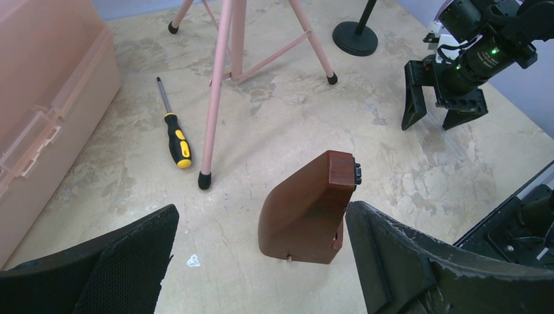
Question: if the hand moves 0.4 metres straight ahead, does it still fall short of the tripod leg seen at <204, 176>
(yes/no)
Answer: No

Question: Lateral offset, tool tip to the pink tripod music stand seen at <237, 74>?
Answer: Left by 0.068 metres

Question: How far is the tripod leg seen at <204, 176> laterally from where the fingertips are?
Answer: Left by 0.104 metres

